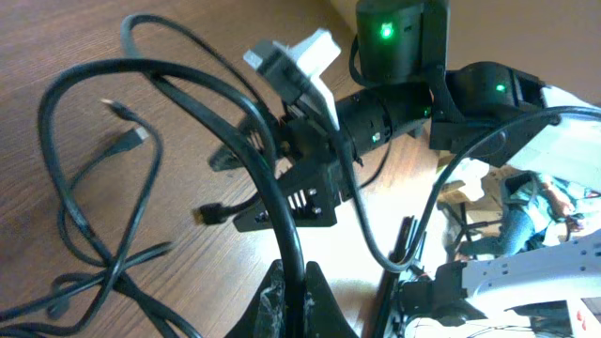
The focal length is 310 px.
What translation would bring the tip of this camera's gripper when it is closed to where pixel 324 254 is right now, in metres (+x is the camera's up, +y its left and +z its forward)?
(-0.111, -0.041, 0.419)

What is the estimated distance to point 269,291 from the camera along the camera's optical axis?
72 millimetres

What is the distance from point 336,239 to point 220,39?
0.411 m

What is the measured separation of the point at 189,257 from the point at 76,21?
1.122 ft

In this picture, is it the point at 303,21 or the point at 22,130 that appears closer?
the point at 22,130

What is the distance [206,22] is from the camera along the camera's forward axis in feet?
1.749

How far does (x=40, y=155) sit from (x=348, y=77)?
2.051 ft

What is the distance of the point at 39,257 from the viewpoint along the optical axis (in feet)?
0.963

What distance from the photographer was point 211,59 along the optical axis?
512mm

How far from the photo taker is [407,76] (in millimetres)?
241

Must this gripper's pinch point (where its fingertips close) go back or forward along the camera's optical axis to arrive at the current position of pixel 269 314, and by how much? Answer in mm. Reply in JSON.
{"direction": "back", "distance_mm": 32}

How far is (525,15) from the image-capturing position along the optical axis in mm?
650

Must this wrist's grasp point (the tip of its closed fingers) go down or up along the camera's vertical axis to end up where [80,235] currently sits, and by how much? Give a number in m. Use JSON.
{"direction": "down", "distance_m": 0.036}

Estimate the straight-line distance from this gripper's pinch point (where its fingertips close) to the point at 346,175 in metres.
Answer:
0.140

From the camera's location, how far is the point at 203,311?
1.203 ft

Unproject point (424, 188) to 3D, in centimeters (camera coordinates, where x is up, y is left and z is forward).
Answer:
(-5.0, -32.8, 80.1)

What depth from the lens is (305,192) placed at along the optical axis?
0.230 m

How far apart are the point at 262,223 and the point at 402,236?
1.692 feet

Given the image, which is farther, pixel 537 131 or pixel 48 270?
pixel 48 270

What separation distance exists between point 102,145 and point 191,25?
0.264m

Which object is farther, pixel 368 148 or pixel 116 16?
pixel 116 16

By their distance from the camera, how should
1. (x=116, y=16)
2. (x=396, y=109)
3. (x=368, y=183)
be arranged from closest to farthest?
(x=396, y=109), (x=116, y=16), (x=368, y=183)

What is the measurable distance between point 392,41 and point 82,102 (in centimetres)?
36.1

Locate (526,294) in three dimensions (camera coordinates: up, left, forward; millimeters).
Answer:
(-164, -296, 395)

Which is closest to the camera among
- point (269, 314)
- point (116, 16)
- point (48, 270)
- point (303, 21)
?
point (269, 314)

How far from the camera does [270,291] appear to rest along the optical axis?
0.236ft

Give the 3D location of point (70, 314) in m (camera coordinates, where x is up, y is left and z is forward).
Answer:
(-0.141, 0.223, 0.293)
